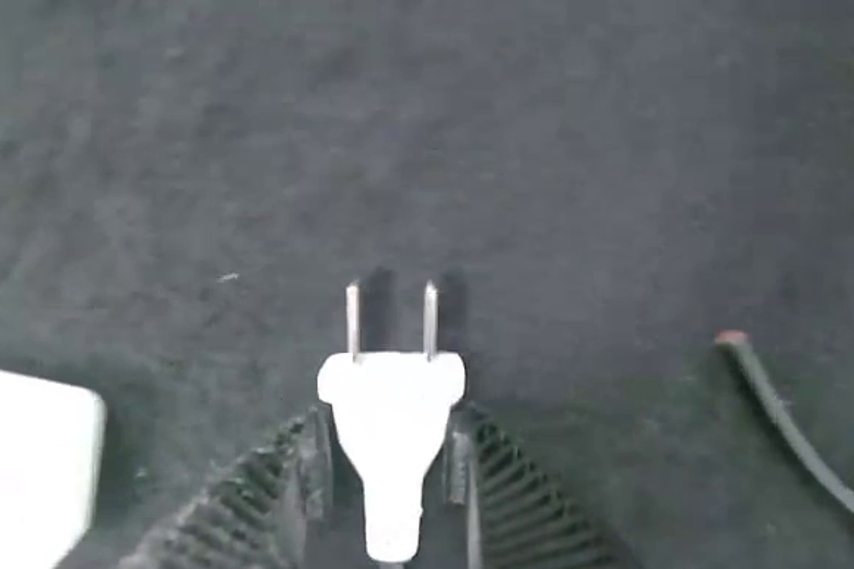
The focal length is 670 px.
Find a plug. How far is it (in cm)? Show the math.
Location: (388, 399)
Endpoints: (319, 396), (445, 433)
Size in pixels = sqrt((445 - 319)^2 + (433 - 396)^2) = 131 px
Real size ≈ 2.3 cm
Depth = focal length * real size / size in pixels = 670 * 2.3 / 131 = 11.8 cm
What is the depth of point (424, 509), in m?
0.127
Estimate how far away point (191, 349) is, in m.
0.119
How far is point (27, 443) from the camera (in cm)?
11.0
